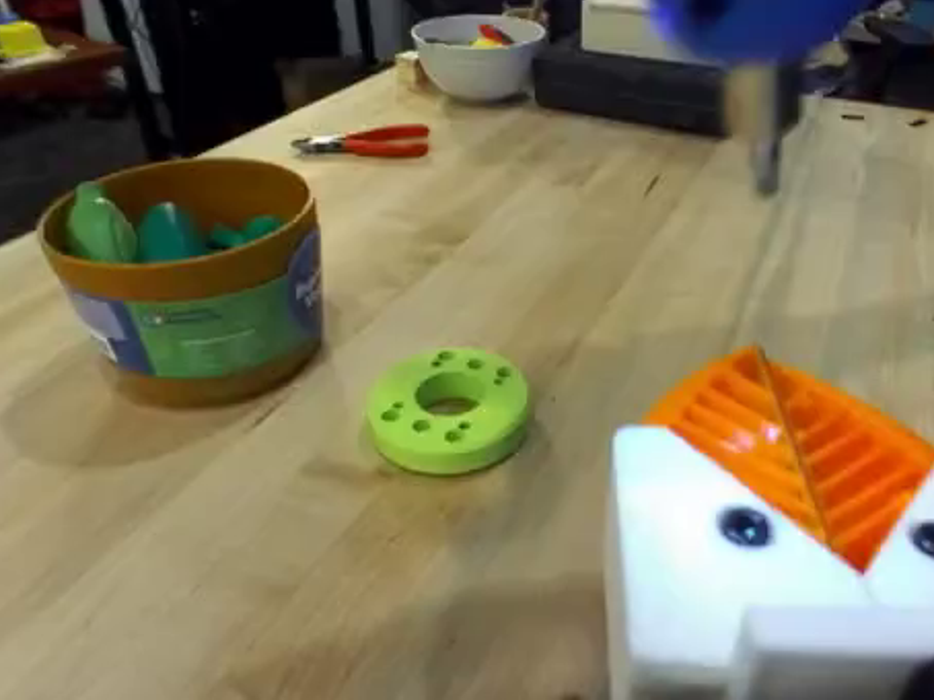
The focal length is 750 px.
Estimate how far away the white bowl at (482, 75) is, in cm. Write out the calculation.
Real size ≈ 12.2 cm
Opposite edges: (420, 58), (531, 58)
Size in the image = 531 − 420 = 111 px
Depth = focal length × real size ÷ size in the image = 750 × 12.2 ÷ 111 = 82.4 cm
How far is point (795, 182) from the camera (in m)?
0.70
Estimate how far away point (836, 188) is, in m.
0.69
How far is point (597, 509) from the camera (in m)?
0.37
